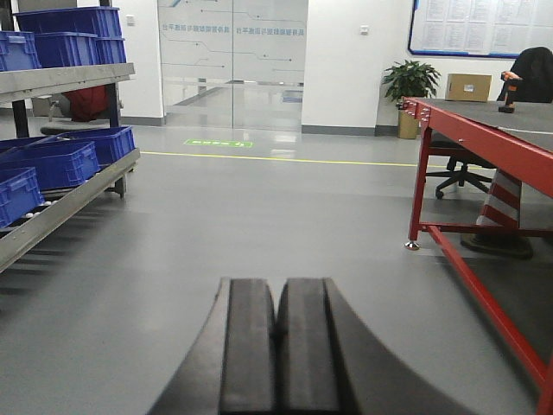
Q1. is the brown cardboard box at pixel 468,86 closer than 2 m to the camera
A1. no

Q2. is the grey floor at pixel 260,225 closer than 6.2 m to the camera
A2. yes

Q3. is the metal rack at pixel 73,197 closer than 0.9 m to the camera
A3. no

Q4. is the red table at pixel 484,139 closer than 1 m to the camera
A4. no

Q5. is point 382,258 closer than 3.2 m to the camera
A5. yes

Q6. is point 96,264 closer than 4 m to the camera
A6. yes

